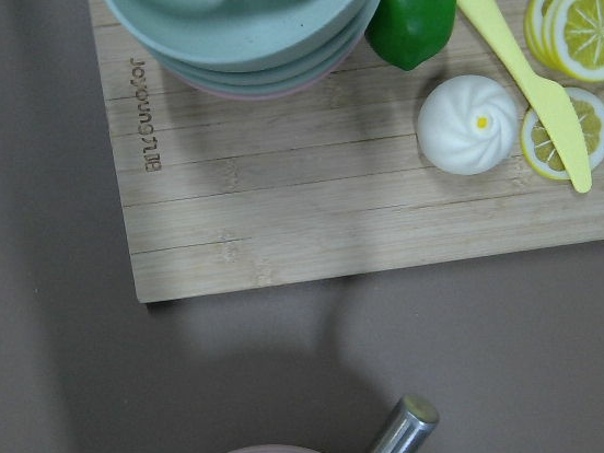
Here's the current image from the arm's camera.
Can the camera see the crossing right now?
Nope.
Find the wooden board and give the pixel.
(361, 184)
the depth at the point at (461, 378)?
Approx. 35.7 centimeters.
